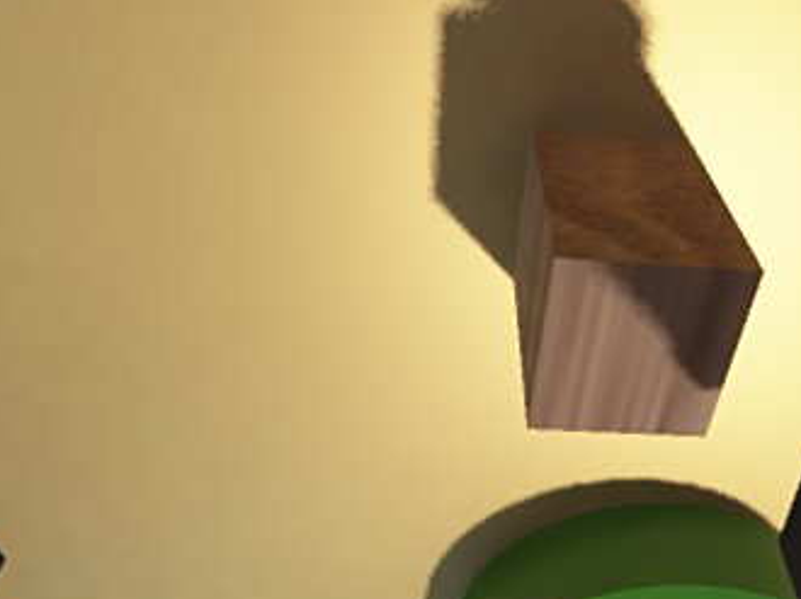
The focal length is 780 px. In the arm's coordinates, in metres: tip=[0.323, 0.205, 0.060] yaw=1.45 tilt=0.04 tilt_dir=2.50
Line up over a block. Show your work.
Block: pixel (627, 287)
Going straight down, the gripper lands at: (411, 251)
Gap right in the picture ≈ 0.031 m
Gap up in the picture ≈ 0.017 m (as if seen from straight overhead; perspective puts the point's pixel below the landing spot)
Picture right, in the arm's axes = (cos(yaw), sin(yaw)) = (cos(1.45), sin(1.45)) = (0.121, 0.993)
Picture up, in the arm's axes = (-sin(yaw), cos(yaw)) = (-0.993, 0.121)
Move = gap right · picture right + gap up · picture up = 0.031 · (0.121, 0.993) + 0.017 · (-0.993, 0.121) = (-0.013, 0.033) m
Goal = tip + move = (0.323, 0.205) + (-0.013, 0.033) = (0.310, 0.238) m
Distance to move = √((-0.013)² + 0.033²) = 0.035 m
Lined up already (within 0.02 m)? 0.035 ≥ 0.02, so no
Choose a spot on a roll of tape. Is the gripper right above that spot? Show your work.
Roll of tape: pixel (625, 583)
Going straight down, the gripper lands at: (411, 251)
Gap right in the picture ≈ 0.042 m
Gap up in the picture ≈ -0.072 m
Picture right, in the arm's axes = (cos(yaw), sin(yaw)) = (cos(1.45), sin(1.45)) = (0.121, 0.993)
Picture up, in the arm's axes = (-sin(yaw), cos(yaw)) = (-0.993, 0.121)
Move = gap right · picture right + gap up · picture up = 0.042 · (0.121, 0.993) + (-0.072) · (-0.993, 0.121) = (0.077, 0.033) m
Goal = tip + move = (0.323, 0.205) + (0.077, 0.033) = (0.400, 0.238) m
Distance to move = √(0.077² + 0.033²) = 0.084 m
Lined up (within 0.02 m)? 0.084 ≥ 0.02, so no
